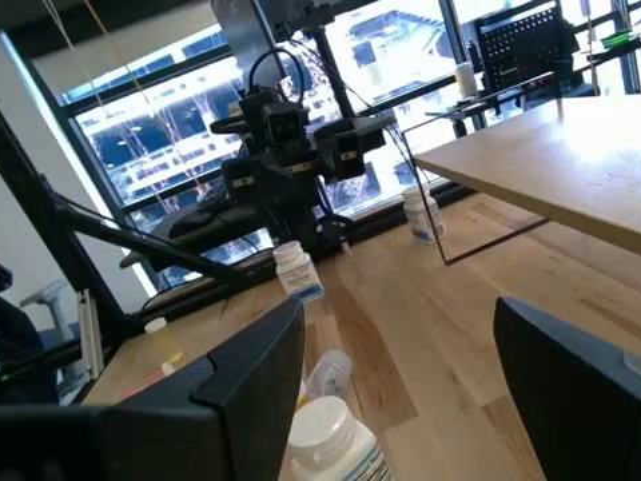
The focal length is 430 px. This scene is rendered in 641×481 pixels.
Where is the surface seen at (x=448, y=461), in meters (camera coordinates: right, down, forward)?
(0.087, 0.151, 0.286)

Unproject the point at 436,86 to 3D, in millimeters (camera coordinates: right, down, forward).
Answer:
(717, -954, 2604)

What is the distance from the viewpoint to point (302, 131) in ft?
1.950

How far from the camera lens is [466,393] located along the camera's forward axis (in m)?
0.335

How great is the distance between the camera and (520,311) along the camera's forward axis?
89mm

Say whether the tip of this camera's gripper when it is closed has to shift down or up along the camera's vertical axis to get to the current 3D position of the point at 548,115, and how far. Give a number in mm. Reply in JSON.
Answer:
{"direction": "up", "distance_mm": 156}

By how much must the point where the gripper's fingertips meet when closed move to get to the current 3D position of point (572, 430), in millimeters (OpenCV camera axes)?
(21, 14, -38)

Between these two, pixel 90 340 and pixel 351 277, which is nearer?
pixel 351 277

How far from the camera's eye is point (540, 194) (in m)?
0.259

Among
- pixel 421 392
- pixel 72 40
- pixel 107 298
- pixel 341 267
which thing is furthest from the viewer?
pixel 72 40

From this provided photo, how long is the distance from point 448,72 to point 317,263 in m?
2.326

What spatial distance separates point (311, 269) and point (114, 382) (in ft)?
1.038

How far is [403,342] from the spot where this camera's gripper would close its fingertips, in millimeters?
342

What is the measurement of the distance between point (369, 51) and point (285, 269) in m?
2.363

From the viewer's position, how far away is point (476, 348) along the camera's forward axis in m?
0.380

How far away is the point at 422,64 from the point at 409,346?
254.9 centimetres

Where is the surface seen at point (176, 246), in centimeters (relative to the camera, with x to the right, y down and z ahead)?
(-23.8, 1.0, 75.0)

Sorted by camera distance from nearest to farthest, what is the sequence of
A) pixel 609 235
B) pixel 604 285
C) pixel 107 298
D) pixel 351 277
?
pixel 609 235
pixel 604 285
pixel 351 277
pixel 107 298

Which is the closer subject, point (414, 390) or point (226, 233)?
point (414, 390)

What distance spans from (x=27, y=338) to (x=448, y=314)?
817 millimetres

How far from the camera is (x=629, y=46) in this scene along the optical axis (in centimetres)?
200.7

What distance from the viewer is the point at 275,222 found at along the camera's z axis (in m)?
0.749

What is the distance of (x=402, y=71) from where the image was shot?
263.1cm

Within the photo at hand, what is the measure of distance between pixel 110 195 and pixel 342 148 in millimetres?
2520

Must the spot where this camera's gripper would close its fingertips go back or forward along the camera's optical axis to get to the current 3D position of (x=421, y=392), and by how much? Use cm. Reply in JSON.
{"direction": "forward", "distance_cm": 25.1}

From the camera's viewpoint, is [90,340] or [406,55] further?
[406,55]

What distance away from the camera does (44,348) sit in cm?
85.2
